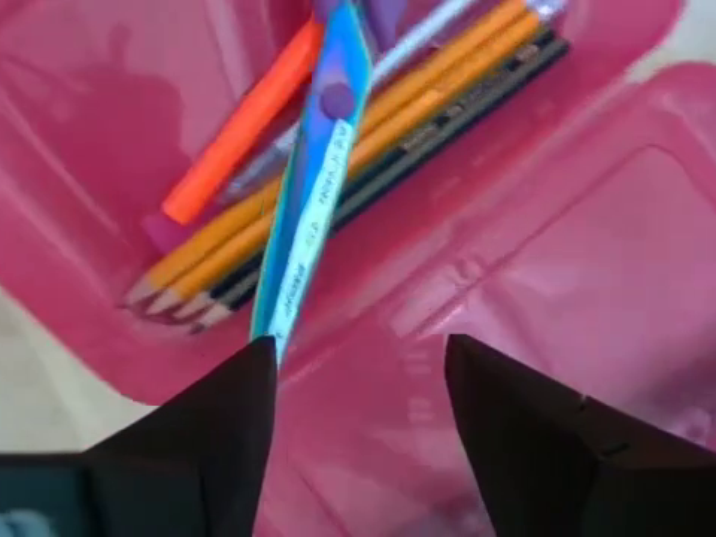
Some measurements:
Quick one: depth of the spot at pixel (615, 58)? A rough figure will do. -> The depth is 166mm.
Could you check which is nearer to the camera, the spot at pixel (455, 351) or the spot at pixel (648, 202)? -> The spot at pixel (455, 351), it seems.
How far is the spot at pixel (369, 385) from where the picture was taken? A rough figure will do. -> Its depth is about 160mm.
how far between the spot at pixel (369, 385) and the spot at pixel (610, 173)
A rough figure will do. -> roughly 110mm
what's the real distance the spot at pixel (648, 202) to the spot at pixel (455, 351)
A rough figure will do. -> Close to 115mm.
